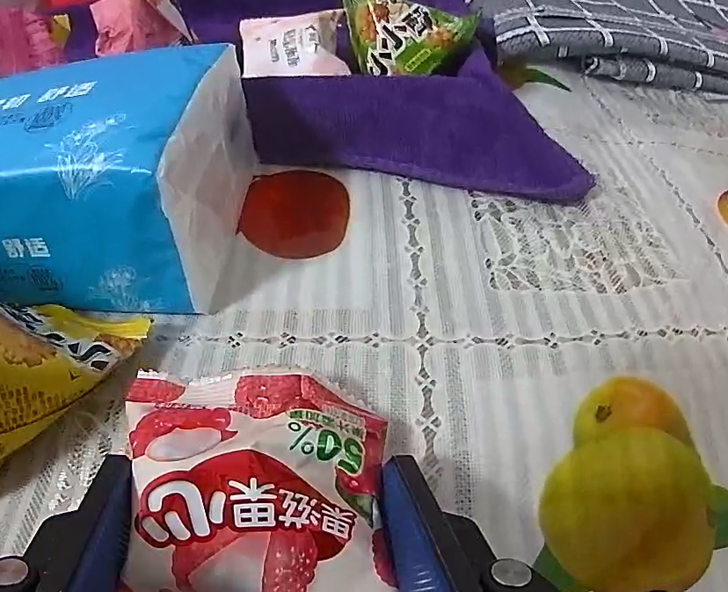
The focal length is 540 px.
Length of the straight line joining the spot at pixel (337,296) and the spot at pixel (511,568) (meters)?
~0.105 meters.
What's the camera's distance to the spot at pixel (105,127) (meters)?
~0.133 meters.
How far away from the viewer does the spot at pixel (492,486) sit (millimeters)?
~124 millimeters.
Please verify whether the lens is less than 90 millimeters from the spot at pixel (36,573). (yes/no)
Yes.
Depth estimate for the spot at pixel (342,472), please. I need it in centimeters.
~10.6 centimeters.
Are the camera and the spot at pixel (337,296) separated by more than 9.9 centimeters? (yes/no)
Yes.
